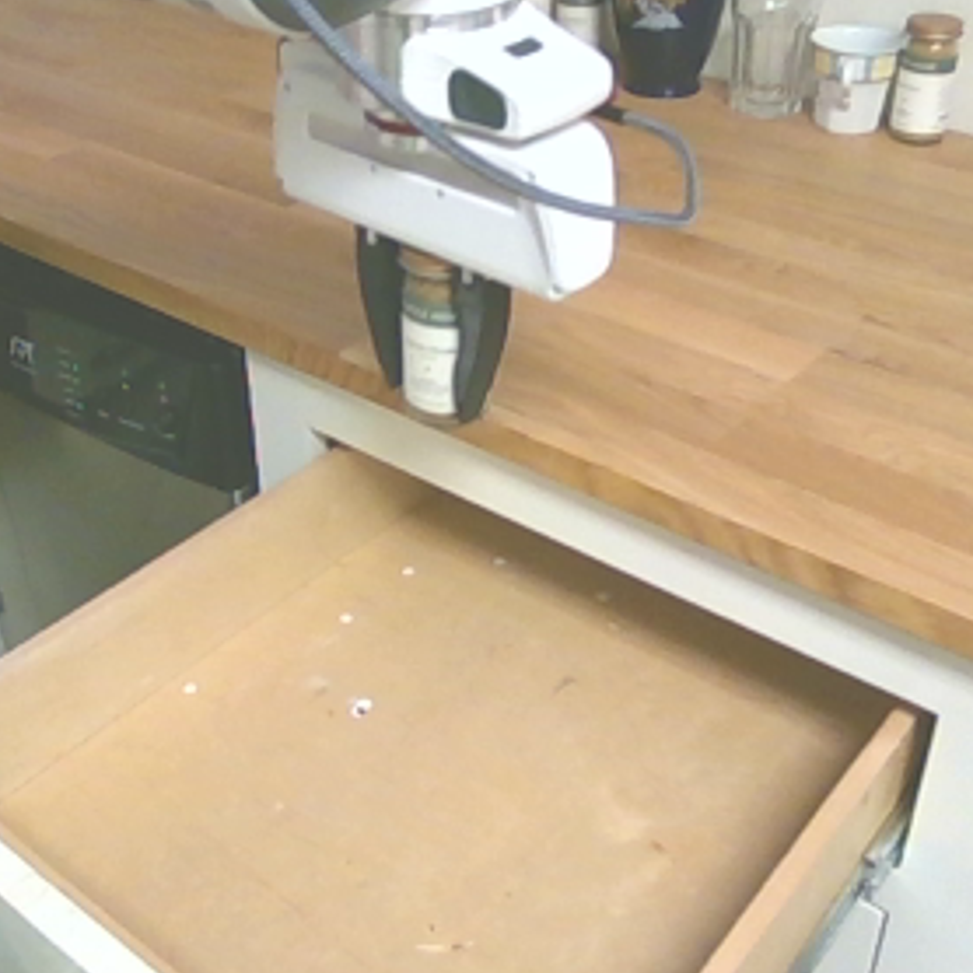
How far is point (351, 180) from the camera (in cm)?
68.1
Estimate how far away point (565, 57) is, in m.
0.603
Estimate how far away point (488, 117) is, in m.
0.578
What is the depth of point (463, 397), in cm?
70.2
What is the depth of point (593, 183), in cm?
60.3
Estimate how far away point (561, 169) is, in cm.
58.9
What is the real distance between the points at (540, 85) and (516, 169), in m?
0.037
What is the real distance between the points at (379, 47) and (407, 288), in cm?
15.7
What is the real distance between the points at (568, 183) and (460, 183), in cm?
6.2
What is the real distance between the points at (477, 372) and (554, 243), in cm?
11.7
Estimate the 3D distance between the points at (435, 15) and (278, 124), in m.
0.148
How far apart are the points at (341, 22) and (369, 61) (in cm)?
7.0
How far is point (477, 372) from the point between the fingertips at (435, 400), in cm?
4.7
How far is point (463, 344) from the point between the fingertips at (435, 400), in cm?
6.1
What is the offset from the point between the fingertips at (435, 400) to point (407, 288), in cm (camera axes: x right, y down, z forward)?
-1.5, -5.9, -1.8
